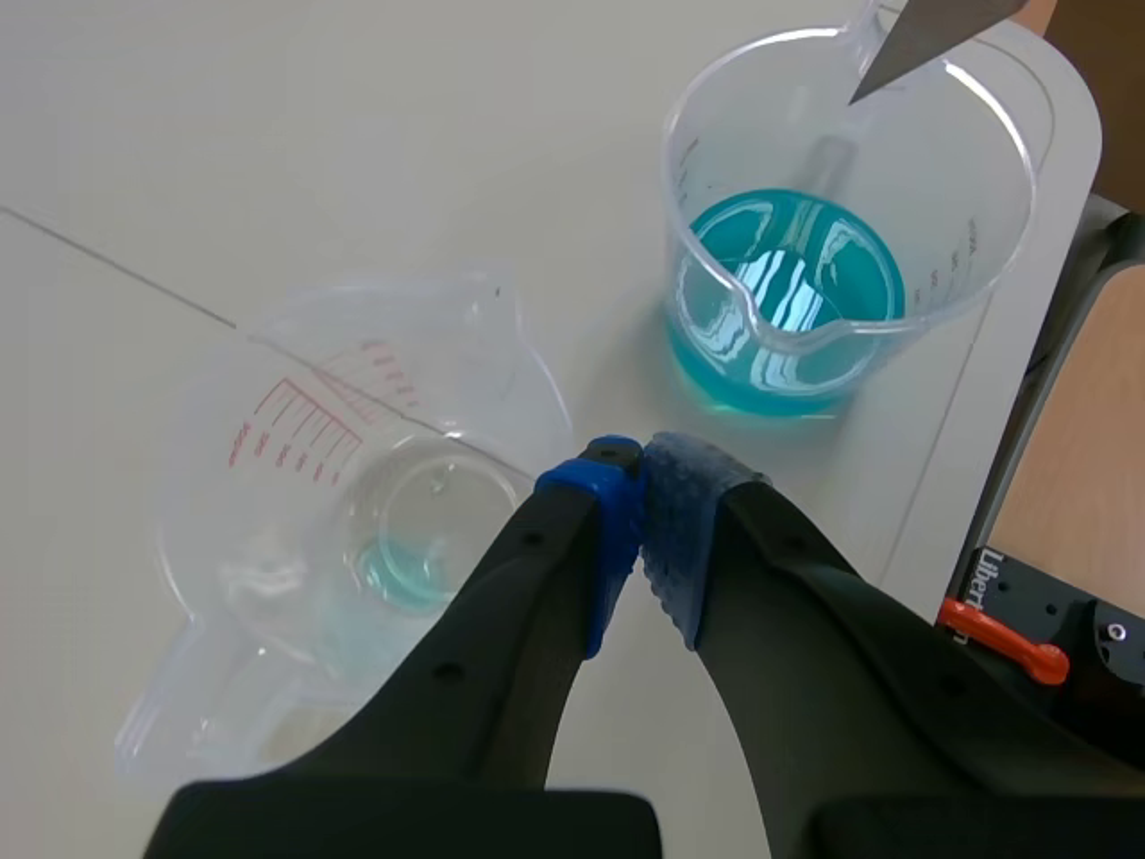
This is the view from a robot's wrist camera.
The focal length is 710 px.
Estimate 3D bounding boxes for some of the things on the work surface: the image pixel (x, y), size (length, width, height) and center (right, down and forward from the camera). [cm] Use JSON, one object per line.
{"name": "clear plastic measuring cup", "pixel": [814, 235], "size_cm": [9.2, 8.9, 8.4], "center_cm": [7.0, -5.5, 21.9]}

